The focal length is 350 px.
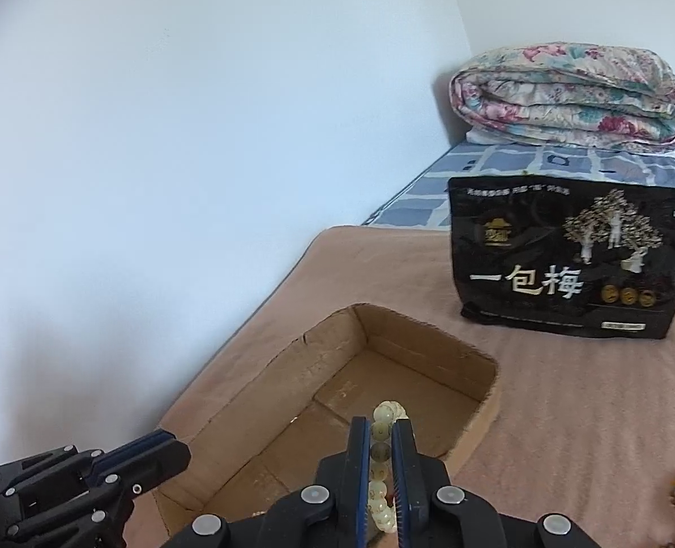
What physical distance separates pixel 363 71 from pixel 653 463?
80.3 centimetres

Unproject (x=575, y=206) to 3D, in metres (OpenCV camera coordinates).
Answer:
(0.205, -0.069, 0.253)

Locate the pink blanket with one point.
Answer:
(598, 424)

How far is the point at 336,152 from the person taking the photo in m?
0.63

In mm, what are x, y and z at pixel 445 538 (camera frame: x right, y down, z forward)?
(22, 55, 56)

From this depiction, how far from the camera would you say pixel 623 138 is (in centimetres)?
68.0

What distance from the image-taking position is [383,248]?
529 mm

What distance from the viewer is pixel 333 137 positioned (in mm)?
626

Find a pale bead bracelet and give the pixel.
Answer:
(380,466)

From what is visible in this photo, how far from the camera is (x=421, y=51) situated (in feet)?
2.79

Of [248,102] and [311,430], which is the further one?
[248,102]

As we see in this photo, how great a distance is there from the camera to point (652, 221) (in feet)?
0.69

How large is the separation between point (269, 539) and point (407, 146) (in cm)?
88.5

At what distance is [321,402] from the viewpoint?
0.32 metres

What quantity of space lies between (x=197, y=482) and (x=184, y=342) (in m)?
0.21

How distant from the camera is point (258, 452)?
290 mm

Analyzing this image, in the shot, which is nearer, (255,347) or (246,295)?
(255,347)

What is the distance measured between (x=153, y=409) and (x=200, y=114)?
15.53 inches

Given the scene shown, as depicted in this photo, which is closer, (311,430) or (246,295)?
(311,430)
